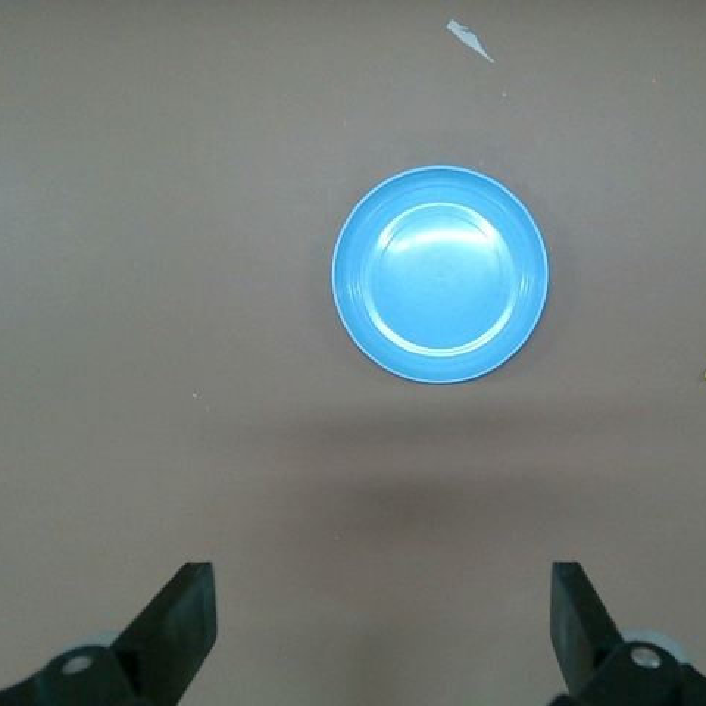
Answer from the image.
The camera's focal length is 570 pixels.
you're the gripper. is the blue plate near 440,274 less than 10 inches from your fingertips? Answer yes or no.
No

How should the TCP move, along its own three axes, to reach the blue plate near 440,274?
Right: 1.1 inches, up: 4.3 inches and forward: 15.1 inches

